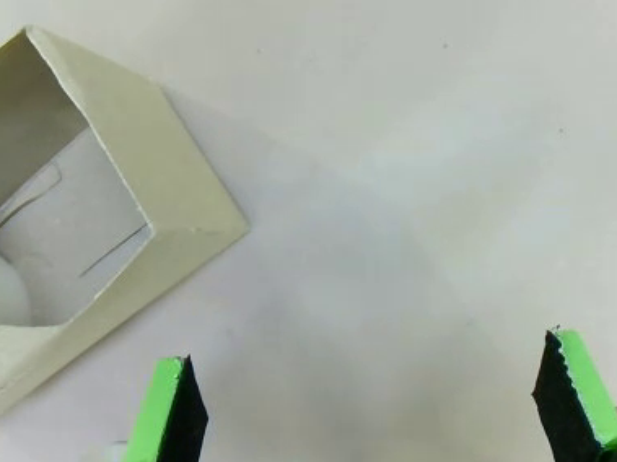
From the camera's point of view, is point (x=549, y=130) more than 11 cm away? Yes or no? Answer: yes
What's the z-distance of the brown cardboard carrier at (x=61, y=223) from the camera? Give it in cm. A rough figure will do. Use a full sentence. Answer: Looking through the camera, the brown cardboard carrier at (x=61, y=223) is about 27 cm away.
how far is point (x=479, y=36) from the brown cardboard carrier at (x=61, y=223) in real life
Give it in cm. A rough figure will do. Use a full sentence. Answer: The actual distance between the brown cardboard carrier at (x=61, y=223) and point (x=479, y=36) is close to 21 cm.
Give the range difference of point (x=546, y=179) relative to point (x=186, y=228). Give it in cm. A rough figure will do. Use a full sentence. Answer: Depth-wise, point (x=546, y=179) exceeds point (x=186, y=228) by 4 cm.
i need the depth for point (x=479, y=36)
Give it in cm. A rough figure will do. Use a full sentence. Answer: Seen from the camera, point (x=479, y=36) lies at a depth of 23 cm.
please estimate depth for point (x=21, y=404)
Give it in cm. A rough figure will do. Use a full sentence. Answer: From the viewpoint of this photo, point (x=21, y=404) is 27 cm away.
